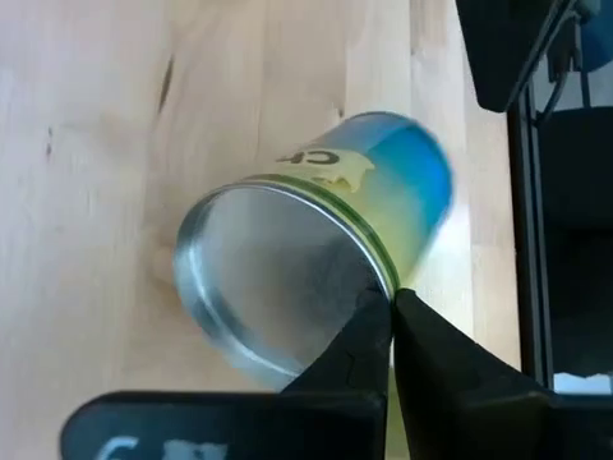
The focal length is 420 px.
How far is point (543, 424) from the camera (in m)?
0.04
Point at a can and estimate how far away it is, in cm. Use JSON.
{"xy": [312, 234], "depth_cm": 11.9}
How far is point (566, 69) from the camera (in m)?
0.30
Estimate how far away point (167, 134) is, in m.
0.17
